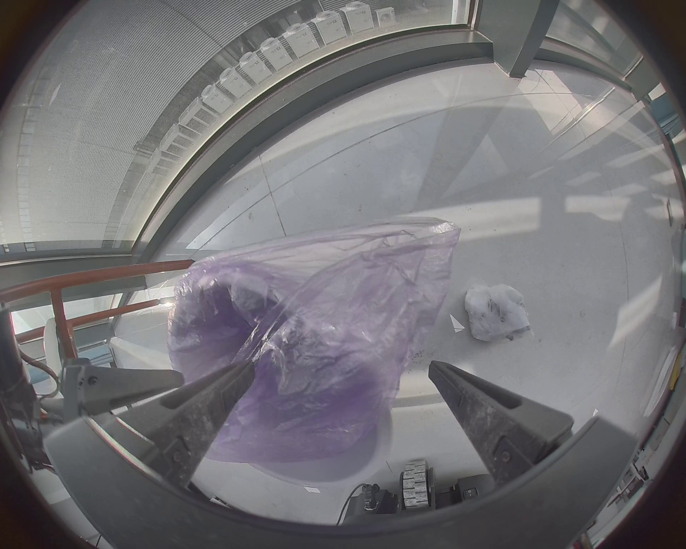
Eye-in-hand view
[INFO] sensor-to-pixel (334, 118) distance (cm): 31
[INFO] measured depth of pixel (478, 144) (cm): 25
[INFO] closer to viewer pixel (488, 289) vs pixel (406, 420): pixel (488, 289)
[INFO] shallower of pixel (310, 136) and pixel (459, 144): pixel (459, 144)
[INFO] depth to pixel (331, 173) (cm): 33
